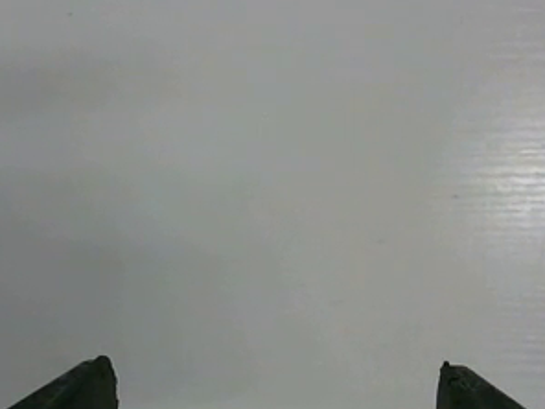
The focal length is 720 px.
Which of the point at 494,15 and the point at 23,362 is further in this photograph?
the point at 23,362

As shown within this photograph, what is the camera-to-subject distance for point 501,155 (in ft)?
0.952

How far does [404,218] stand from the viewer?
0.295 metres

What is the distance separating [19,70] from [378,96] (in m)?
0.146

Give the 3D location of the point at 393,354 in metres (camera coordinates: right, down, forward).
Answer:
(0.051, 0.064, 0.299)

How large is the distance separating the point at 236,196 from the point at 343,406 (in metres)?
0.100

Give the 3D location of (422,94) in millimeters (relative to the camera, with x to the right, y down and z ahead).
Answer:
(60, -43, 292)

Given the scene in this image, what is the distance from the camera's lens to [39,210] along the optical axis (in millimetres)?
310

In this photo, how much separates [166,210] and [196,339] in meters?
0.056

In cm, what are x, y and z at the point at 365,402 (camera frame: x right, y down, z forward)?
(4.0, 8.5, 30.1)

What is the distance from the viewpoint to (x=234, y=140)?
0.986 feet

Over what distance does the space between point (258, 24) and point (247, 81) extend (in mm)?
23

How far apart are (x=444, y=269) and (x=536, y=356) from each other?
0.054 meters

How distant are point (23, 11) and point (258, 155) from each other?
0.363 feet

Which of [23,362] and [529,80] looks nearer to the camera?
[529,80]

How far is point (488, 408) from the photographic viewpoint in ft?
0.363

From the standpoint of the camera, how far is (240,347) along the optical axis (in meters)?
0.305

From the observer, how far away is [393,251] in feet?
0.973

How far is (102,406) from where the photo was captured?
13.4 centimetres

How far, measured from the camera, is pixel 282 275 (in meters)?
0.302
